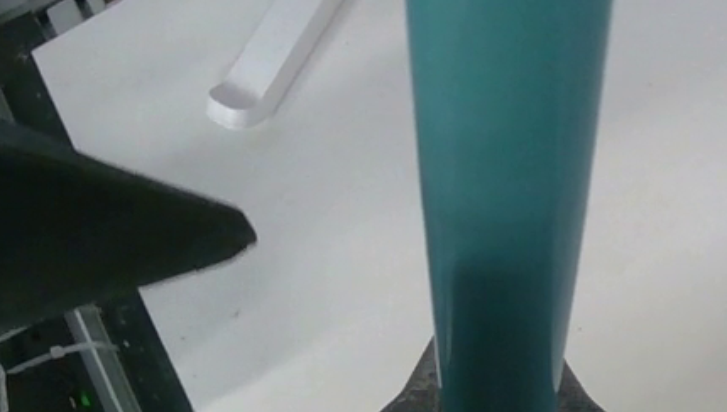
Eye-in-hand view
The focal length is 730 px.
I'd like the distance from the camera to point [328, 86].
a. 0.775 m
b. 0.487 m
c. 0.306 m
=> b.
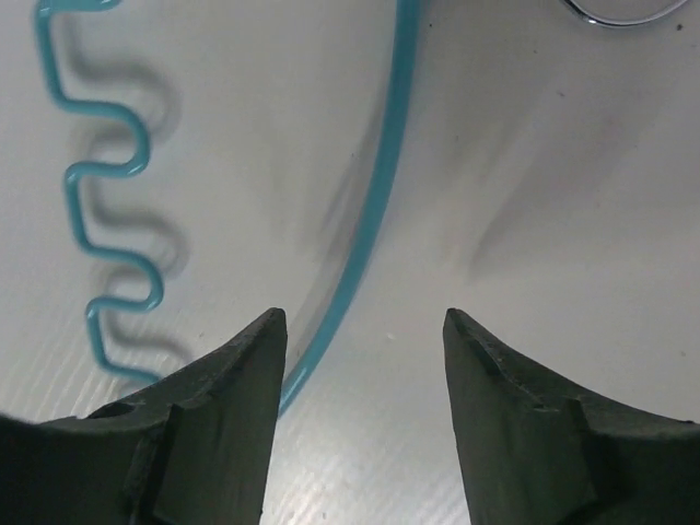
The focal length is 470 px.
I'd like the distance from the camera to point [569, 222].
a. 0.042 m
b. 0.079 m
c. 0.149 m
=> c.
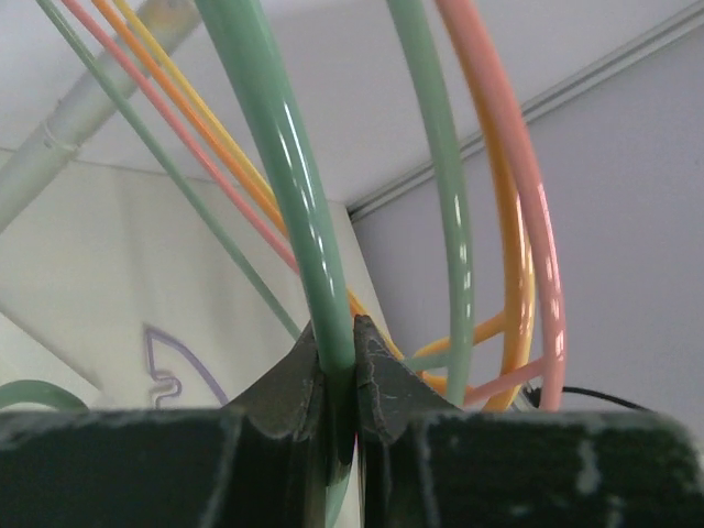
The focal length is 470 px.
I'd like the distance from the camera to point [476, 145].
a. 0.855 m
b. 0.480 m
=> a.
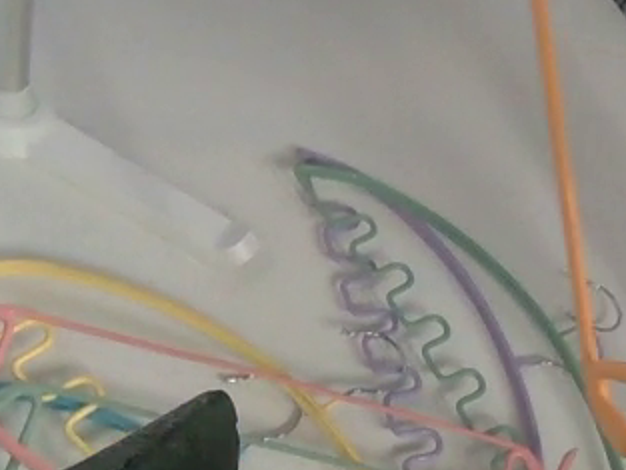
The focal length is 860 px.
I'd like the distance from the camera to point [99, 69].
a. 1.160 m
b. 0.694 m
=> b.
